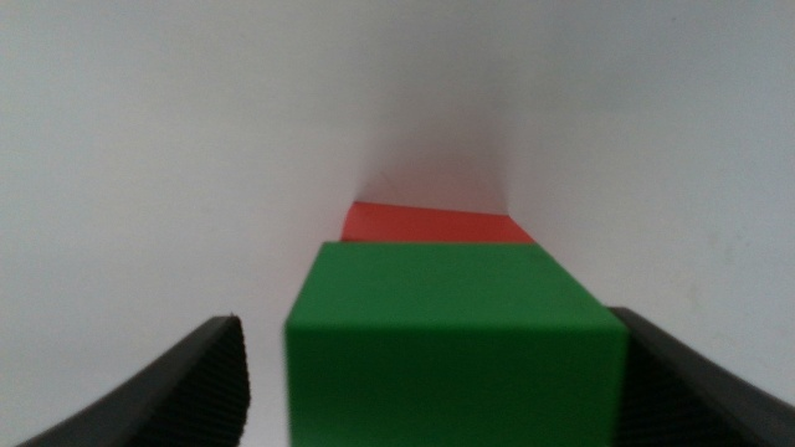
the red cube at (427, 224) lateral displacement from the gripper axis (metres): 0.003 right
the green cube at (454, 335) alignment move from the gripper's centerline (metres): 0.003 right and 0.024 up
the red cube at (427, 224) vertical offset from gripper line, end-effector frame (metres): 0.016 up
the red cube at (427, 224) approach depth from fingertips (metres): 0.051
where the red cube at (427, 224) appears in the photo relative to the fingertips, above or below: above
